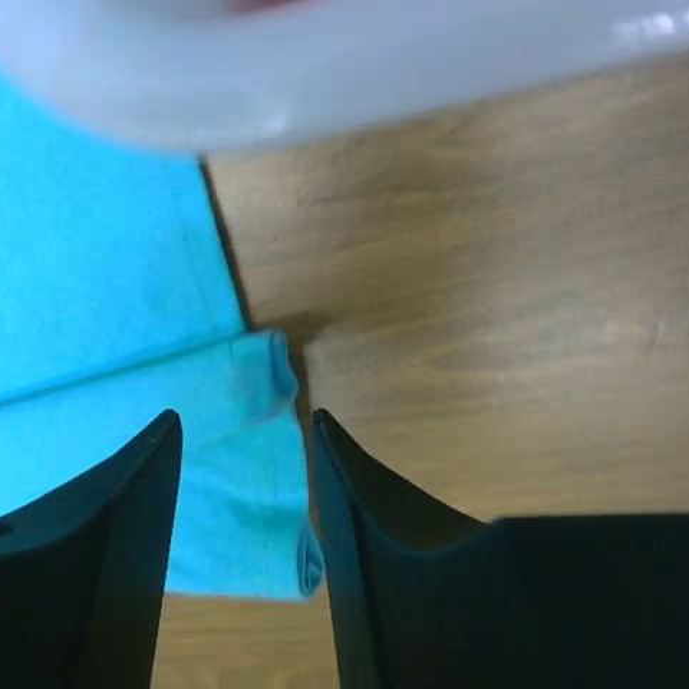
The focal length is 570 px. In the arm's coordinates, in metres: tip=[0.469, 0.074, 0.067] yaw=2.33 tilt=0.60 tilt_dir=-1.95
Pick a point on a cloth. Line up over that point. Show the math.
Cloth: at (19, 290)
Going straight down, the gripper lands at: (272, 382)
Gap right in the image ≈ -0.100 m
Gap up in the image ≈ 0.021 m
Image right, in the arm's axes = (cos(yaw), sin(yaw)) = (cos(2.33), sin(2.33)) = (-0.688, 0.725)
Image up, in the arm's axes = (-sin(yaw), cos(yaw)) = (-0.725, -0.688)
Move = gap right × image right + gap up × image up = -0.100 × (-0.688, 0.725) + 0.021 × (-0.725, -0.688) = (0.054, -0.087) m
Target = tip + move = (0.469, 0.074) + (0.054, -0.087) = (0.523, -0.013) m
Length of the move = √(0.054² + (-0.087)²) = 0.102 m
Lined up to begin with (within 0.02 m)? 0.102 ≥ 0.02, so no
